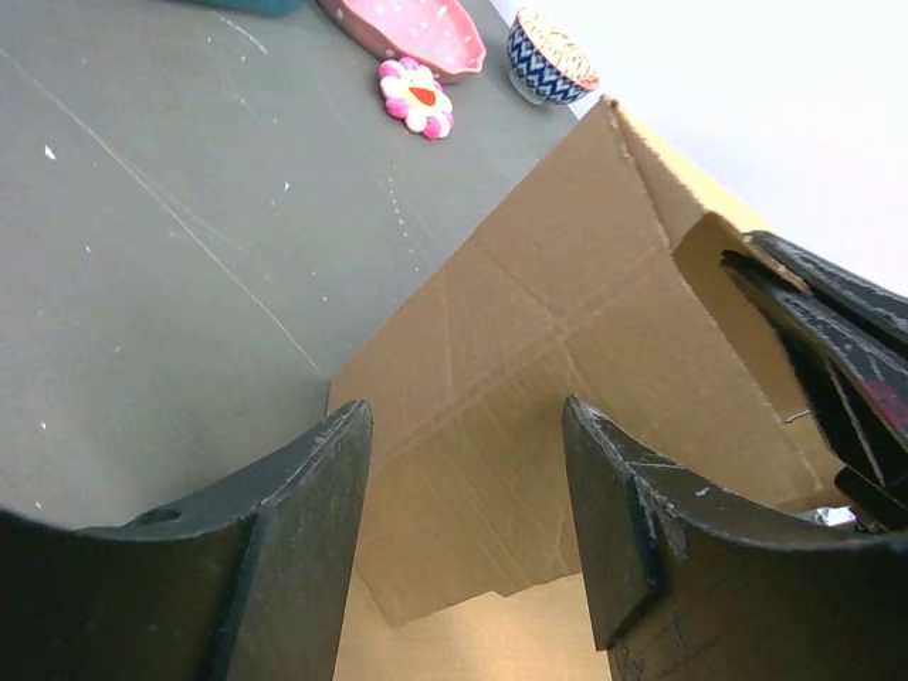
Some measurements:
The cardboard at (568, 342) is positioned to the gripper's right.
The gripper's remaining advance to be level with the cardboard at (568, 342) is 1.3 cm.
